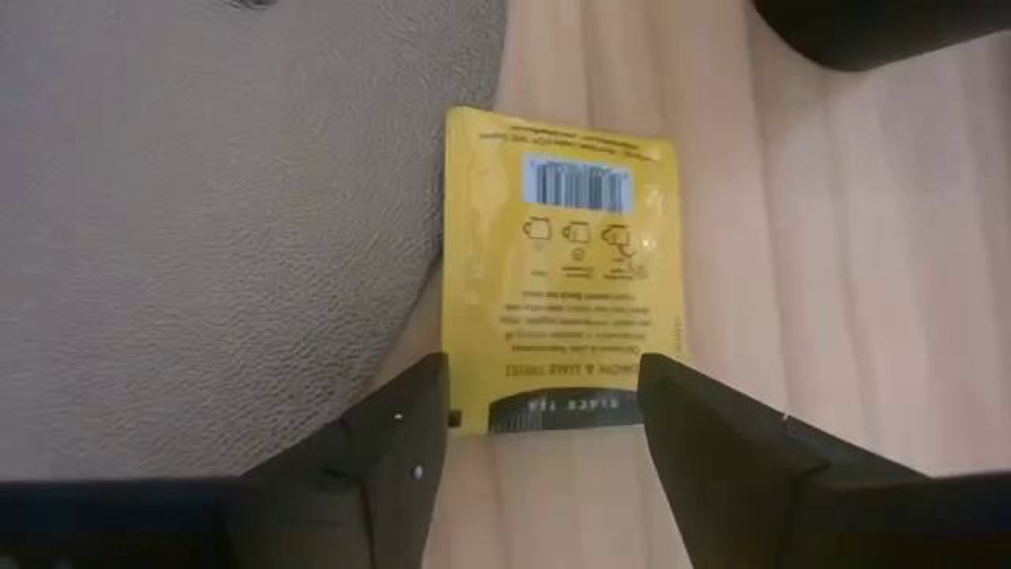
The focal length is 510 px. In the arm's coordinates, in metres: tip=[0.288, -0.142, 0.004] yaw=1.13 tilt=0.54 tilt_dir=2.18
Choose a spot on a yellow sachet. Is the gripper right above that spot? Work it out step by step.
Yellow sachet: pixel (563, 299)
Spot straight below the gripper: (536, 371)
Offset right in the picture ≈ 0.007 m
Offset up in the picture ≈ 0.016 m
Picture right, in the arm's axes = (cos(yaw), sin(yaw)) = (cos(1.13), sin(1.13)) = (0.427, 0.904)
Picture up, in the arm's axes = (-sin(yaw), cos(yaw)) = (-0.904, 0.427)
Move = offset right · picture right + offset up · picture up = 0.007 · (0.427, 0.904) + 0.016 · (-0.904, 0.427) = (-0.011, 0.013) m
New position = tip + move = (0.288, -0.142) + (-0.011, 0.013) = (0.277, -0.129) m
Distance to move = √((-0.011)² + 0.013²) = 0.017 m
Lined up (within 0.02 m)? 0.017 < 0.02, so yes
